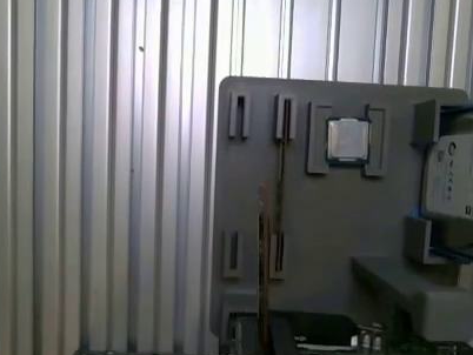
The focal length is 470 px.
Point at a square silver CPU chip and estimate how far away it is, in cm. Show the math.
Pixel: (347, 134)
Endpoints: (348, 118), (348, 163)
Size in pixels = 163 − 118 = 45 px
True size ≈ 3.6 cm
Distance = focal length × true size / size in pixels = 470 × 3.6 / 45 = 37.6 cm
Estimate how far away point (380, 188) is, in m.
0.382
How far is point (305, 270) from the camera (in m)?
0.386
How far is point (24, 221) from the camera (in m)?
0.381
